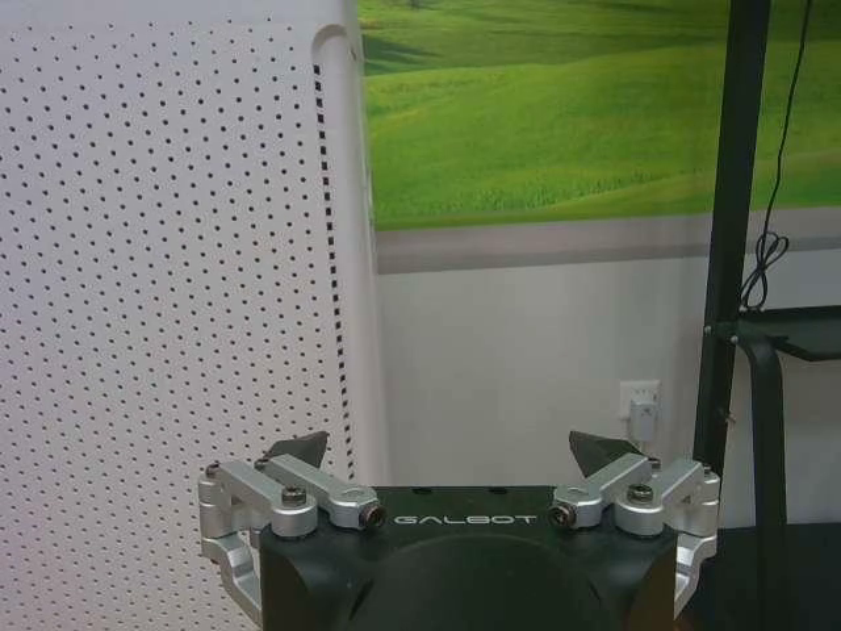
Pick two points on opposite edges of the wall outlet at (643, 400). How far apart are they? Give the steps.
Actual size: about 8.1 cm
Endpoints: (619, 400), (659, 400)
Size in the image = 659 - 619 = 40 px
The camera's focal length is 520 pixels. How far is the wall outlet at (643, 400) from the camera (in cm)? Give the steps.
Depth = focal length * actual size / size in the image = 520 * 8.1 / 40 = 105.3 cm
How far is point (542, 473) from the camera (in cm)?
114.2
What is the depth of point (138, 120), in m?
0.460
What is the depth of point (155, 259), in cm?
48.8
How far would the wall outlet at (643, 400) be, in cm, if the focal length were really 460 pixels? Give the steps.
Depth = focal length * actual size / size in the image = 460 * 8.1 / 40 = 93.2 cm
